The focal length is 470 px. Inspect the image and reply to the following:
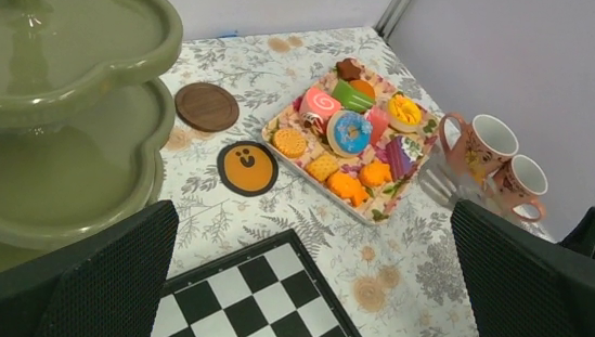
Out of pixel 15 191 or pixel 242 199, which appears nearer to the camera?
pixel 15 191

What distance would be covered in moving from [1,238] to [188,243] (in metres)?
0.217

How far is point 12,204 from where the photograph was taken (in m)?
0.343

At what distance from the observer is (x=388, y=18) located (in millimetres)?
969

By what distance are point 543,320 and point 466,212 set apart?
4.8cm

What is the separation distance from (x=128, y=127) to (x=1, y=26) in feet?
0.455

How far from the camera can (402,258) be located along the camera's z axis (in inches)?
24.46

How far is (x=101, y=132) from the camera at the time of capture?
0.414 meters

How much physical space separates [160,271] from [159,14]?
0.272 m

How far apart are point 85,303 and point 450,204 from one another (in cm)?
68.4

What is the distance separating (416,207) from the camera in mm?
685

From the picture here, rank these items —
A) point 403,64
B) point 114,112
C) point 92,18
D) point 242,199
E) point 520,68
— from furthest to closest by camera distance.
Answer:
1. point 403,64
2. point 520,68
3. point 242,199
4. point 114,112
5. point 92,18

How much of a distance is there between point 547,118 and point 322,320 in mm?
545

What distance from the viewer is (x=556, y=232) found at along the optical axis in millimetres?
818

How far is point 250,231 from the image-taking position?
0.566 meters

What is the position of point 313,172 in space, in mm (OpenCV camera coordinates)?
(23, 6, 642)

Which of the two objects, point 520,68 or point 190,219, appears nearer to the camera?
point 190,219

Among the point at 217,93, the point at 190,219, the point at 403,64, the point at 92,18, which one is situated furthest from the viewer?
the point at 403,64

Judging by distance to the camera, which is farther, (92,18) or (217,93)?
(217,93)

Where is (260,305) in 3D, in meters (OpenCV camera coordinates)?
(-0.038, 0.141, 0.493)

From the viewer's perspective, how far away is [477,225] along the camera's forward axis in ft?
0.415

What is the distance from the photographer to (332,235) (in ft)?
1.979

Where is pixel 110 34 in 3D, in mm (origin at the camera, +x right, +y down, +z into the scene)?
(-132, -95, 331)
